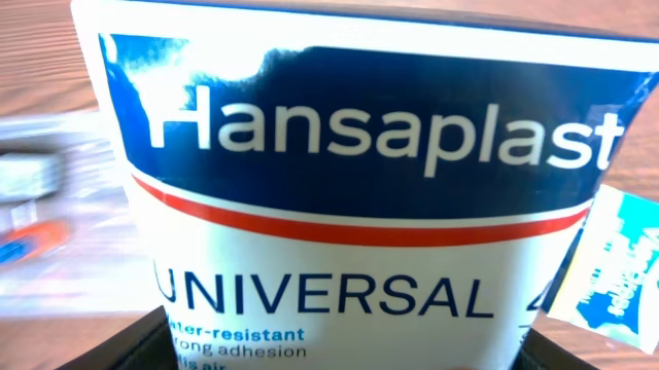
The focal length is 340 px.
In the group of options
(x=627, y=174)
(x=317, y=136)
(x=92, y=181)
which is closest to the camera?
(x=317, y=136)

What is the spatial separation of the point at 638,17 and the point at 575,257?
0.201 m

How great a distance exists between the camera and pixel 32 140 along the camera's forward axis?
0.331 m

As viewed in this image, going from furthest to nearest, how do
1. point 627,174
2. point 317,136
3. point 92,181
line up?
point 92,181 > point 627,174 > point 317,136

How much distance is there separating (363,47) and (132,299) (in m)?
0.381

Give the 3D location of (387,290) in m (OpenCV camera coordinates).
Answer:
(0.010, 0.017, 0.054)

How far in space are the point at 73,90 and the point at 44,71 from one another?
3.5 centimetres

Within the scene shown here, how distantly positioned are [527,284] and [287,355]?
0.042 meters

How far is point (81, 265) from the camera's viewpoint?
1.108 ft

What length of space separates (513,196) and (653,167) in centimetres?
33.6

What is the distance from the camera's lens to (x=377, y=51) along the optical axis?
1.64 inches

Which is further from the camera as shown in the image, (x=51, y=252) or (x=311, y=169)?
(x=51, y=252)

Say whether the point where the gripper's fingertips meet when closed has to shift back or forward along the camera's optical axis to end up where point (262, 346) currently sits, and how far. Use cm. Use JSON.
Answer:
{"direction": "back", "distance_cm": 3.7}

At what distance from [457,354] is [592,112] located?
0.145 ft

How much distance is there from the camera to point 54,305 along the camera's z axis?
0.345 meters

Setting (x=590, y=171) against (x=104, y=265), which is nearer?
(x=590, y=171)

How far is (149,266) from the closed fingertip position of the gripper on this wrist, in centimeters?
29.8

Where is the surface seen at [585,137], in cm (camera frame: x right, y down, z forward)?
(3.6, -0.6, 4.6)

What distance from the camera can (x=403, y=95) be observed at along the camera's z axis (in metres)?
0.043

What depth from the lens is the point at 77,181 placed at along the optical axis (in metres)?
0.330

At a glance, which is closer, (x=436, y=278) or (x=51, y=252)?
(x=436, y=278)

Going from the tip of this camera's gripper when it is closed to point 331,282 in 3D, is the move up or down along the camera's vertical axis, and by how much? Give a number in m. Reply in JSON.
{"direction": "up", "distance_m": 0.019}

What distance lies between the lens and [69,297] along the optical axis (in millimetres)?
342

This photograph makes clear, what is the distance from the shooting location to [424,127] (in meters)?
0.045

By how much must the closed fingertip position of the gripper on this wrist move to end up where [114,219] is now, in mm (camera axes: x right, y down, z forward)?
(-210, 1, 235)

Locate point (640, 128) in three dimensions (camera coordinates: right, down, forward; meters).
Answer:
(0.261, -0.045, 0.274)

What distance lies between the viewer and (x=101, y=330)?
342mm
